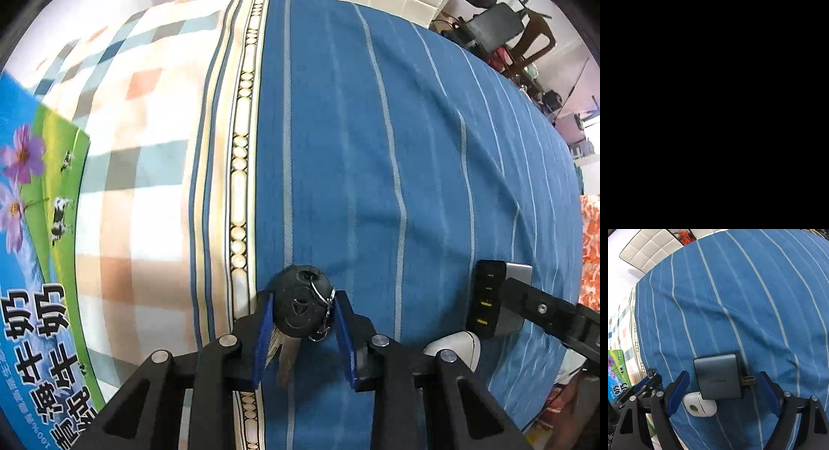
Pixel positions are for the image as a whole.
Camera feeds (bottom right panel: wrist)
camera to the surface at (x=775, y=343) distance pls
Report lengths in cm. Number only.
11.6
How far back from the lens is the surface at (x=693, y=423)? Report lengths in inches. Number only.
6.1
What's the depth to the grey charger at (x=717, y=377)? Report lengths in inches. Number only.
4.5
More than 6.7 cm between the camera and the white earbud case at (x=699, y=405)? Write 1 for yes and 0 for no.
1
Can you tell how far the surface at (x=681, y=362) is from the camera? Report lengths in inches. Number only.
6.1
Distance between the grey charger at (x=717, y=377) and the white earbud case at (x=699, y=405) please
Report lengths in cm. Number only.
6.0
